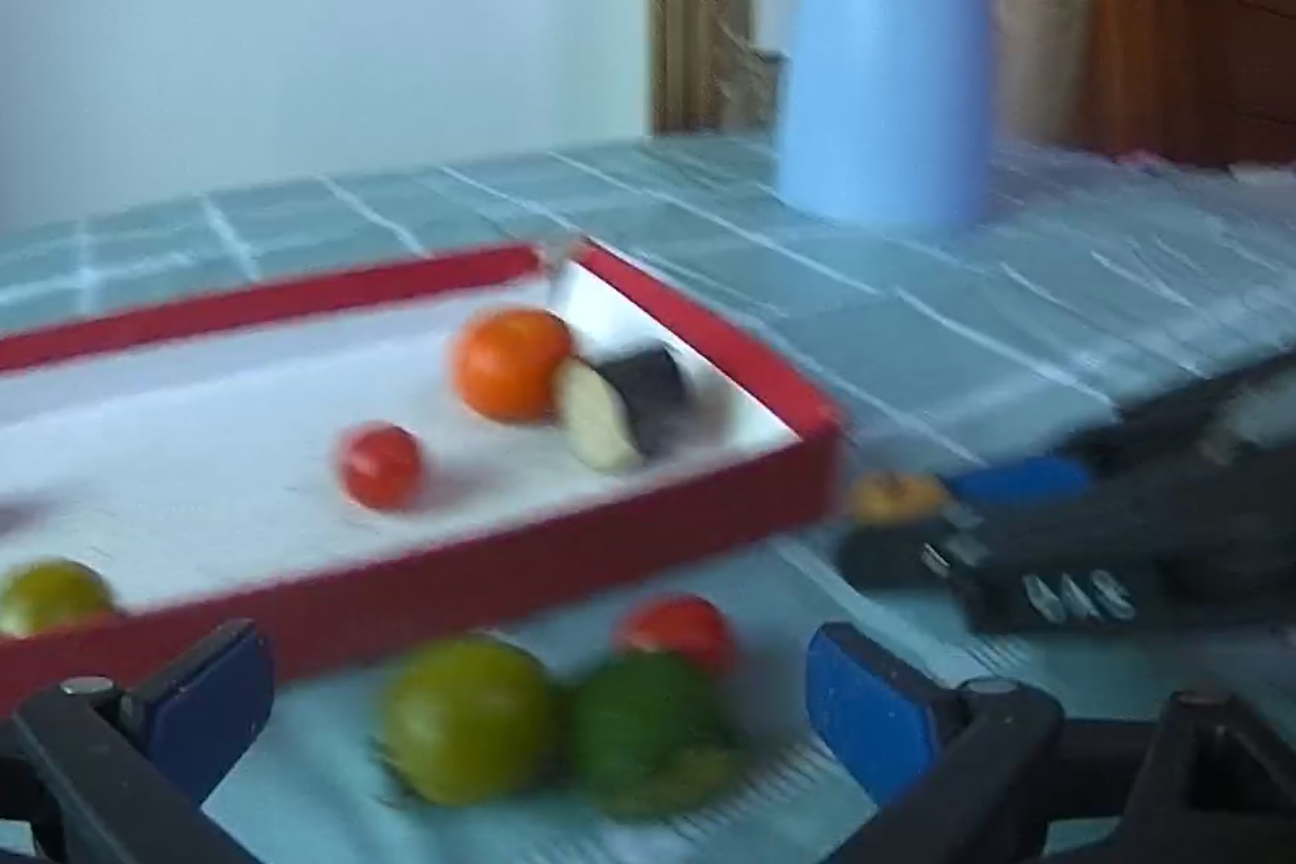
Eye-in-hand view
Measured across, the red cherry tomato near column 376, row 458 comes to 1.0 inches.
The camera depth at the red cherry tomato near column 376, row 458 is 10.9 inches.
The estimated distance from the red cherry tomato near column 376, row 458 to the tray near column 159, row 447 is 3.6 inches.
The distance from the camera to the tray is 12.4 inches.
